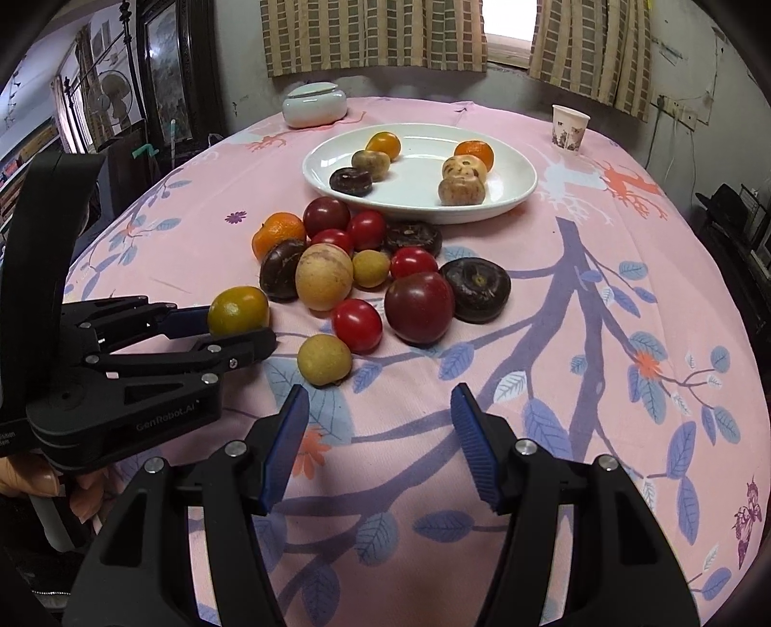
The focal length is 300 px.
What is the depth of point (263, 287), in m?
0.19
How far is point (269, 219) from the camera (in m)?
0.21
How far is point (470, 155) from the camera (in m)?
0.26
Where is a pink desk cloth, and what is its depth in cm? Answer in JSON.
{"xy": [617, 347], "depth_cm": 16.0}
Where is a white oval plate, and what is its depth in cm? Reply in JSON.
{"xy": [408, 192], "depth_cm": 28.1}
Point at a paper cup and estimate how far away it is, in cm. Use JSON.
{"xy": [571, 123], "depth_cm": 34.6}
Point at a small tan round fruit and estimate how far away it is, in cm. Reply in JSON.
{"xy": [325, 360], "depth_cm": 14.7}
